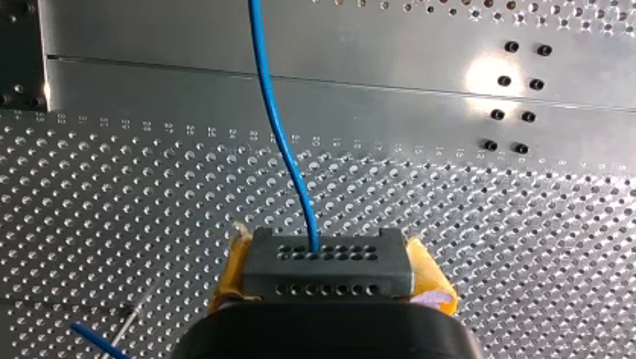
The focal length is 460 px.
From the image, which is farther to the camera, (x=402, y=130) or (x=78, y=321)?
(x=78, y=321)

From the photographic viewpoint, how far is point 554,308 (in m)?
0.492

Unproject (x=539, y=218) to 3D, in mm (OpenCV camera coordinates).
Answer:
(224, 39, 463)

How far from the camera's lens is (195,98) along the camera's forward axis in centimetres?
42.9

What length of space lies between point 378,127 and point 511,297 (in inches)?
9.36

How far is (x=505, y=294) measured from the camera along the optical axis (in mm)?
488

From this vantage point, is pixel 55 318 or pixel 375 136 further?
pixel 55 318

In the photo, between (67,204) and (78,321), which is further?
(78,321)

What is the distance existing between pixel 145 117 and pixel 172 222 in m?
0.107

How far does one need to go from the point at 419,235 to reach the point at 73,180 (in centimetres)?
34.7

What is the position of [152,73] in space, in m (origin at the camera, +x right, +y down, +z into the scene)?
(-0.150, -0.096, 0.422)

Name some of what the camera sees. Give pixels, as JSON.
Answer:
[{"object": "blue cable", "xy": [277, 127]}, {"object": "connector", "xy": [330, 260]}]

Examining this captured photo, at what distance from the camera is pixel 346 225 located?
467mm

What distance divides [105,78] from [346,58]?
0.721 ft

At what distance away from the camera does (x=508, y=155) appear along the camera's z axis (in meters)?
0.444

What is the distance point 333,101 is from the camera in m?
0.429

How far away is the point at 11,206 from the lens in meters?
0.458

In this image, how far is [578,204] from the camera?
1.504 feet
